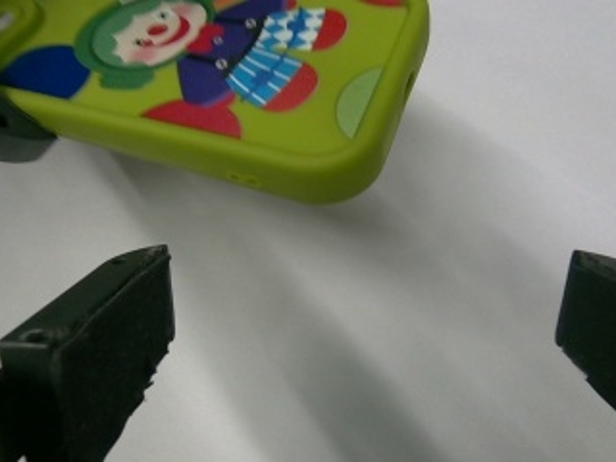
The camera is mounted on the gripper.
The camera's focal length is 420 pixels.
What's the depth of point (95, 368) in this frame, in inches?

2.5

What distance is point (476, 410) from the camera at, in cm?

12.3

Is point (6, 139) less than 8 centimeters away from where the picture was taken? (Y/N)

N

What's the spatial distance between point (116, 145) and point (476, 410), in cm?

12.6

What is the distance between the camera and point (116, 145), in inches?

4.2

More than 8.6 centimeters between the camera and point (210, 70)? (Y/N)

Y

